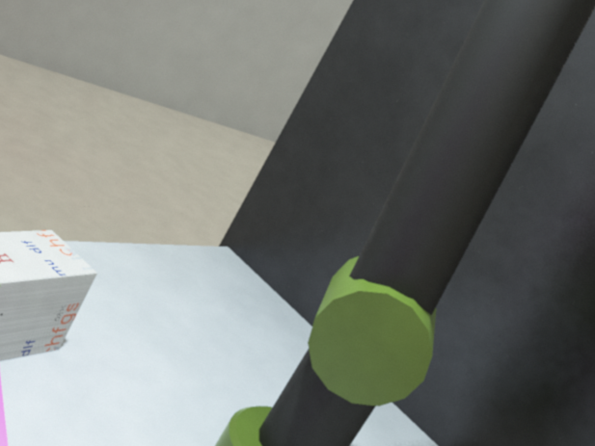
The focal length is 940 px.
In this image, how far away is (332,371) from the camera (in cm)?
64.1

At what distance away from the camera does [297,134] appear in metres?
1.037

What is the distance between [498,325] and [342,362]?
0.294m

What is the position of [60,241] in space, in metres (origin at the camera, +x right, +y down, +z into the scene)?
(-0.184, 0.014, 0.725)

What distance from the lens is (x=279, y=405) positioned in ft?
2.269

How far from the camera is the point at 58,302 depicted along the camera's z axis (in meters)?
0.696

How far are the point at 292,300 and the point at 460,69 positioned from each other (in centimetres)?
47.9

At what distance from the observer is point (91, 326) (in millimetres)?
789

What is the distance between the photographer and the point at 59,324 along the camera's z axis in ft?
2.341

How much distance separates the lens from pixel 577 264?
0.844 meters

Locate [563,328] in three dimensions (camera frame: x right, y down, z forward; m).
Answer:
(0.238, 0.095, 0.849)

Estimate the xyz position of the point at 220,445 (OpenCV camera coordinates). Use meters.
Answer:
(-0.058, 0.166, 0.701)

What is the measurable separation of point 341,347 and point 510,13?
0.789ft

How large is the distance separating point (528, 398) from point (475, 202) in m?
0.320

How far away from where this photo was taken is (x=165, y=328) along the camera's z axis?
84.9cm

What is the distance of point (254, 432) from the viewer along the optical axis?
27.74 inches

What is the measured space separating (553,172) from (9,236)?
0.479 m
